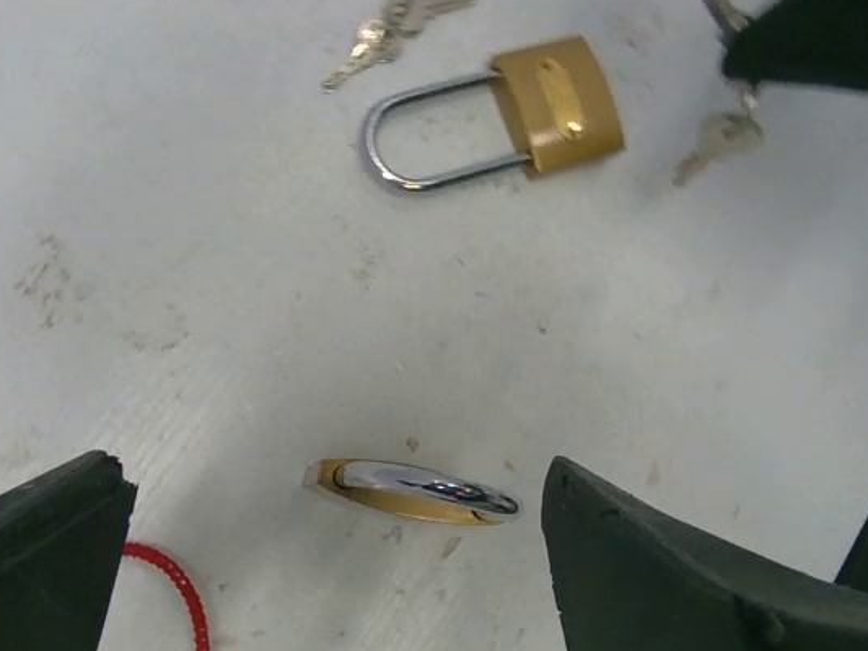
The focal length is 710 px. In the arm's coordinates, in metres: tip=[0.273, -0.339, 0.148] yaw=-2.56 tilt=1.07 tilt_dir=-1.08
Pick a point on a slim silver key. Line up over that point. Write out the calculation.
Slim silver key: at (378, 43)
Spot straight below the gripper: (288, 489)
Gap right in the picture ≈ 0.035 m
Gap up in the picture ≈ 0.196 m
Picture right, in the arm's axes = (cos(yaw), sin(yaw)) = (cos(-2.56), sin(-2.56)) = (-0.836, -0.549)
Picture up, in the arm's axes = (-sin(yaw), cos(yaw)) = (0.549, -0.836)
Move = gap right × picture right + gap up × picture up = 0.035 × (-0.836, -0.549) + 0.196 × (0.549, -0.836) = (0.078, -0.183) m
New position = tip + move = (0.273, -0.339) + (0.078, -0.183) = (0.351, -0.522) m
Distance to move = √(0.078² + (-0.183)²) = 0.199 m
Lined up before the move (within 0.02 m)? 0.199 ≥ 0.02, so no
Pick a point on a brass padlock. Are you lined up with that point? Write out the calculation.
Brass padlock: at (546, 78)
Spot straight below the gripper: (288, 489)
Gap right in the picture ≈ 0.106 m
Gap up in the picture ≈ 0.178 m
Picture right, in the arm's axes = (cos(yaw), sin(yaw)) = (cos(-2.56), sin(-2.56)) = (-0.836, -0.549)
Picture up, in the arm's axes = (-sin(yaw), cos(yaw)) = (0.549, -0.836)
Move = gap right × picture right + gap up × picture up = 0.106 × (-0.836, -0.549) + 0.178 × (0.549, -0.836) = (0.009, -0.207) m
New position = tip + move = (0.273, -0.339) + (0.009, -0.207) = (0.282, -0.546) m
Distance to move = √(0.009² + (-0.207)²) = 0.207 m
Lined up (within 0.02 m)? 0.207 ≥ 0.02, so no
